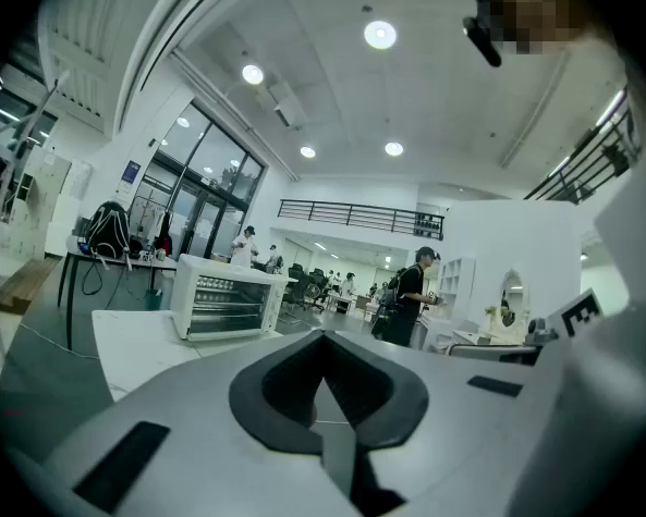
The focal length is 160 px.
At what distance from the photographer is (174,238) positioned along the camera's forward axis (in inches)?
126.15

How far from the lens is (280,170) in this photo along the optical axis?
558.3cm

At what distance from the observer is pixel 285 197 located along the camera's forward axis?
6032 mm

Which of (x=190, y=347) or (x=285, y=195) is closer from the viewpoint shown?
(x=190, y=347)

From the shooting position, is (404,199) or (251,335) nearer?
(251,335)

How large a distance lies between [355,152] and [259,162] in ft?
10.585

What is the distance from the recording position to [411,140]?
3556 mm

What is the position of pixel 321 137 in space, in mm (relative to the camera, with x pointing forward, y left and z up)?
(4264, 18, 3634)

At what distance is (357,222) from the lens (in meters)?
4.980

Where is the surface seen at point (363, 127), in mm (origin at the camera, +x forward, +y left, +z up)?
(3641, -1098, 3496)

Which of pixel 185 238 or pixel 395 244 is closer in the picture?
pixel 185 238

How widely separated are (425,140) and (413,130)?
459mm

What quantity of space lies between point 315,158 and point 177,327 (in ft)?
19.642

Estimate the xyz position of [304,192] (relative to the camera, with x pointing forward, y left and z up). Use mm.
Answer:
(5852, 686, 2487)

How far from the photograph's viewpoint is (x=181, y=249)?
342.2 centimetres

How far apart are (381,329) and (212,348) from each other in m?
1.829

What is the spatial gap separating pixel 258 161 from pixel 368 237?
14.684 ft

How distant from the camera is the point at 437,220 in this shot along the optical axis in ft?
14.036

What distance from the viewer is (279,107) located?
3016 mm

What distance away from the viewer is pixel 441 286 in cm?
294.1

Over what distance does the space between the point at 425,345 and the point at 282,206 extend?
586.7 cm

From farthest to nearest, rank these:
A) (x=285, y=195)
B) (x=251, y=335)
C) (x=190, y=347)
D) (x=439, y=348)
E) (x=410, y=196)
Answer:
(x=285, y=195) > (x=410, y=196) > (x=439, y=348) > (x=251, y=335) > (x=190, y=347)

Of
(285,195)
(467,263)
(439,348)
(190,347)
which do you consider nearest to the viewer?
(190,347)
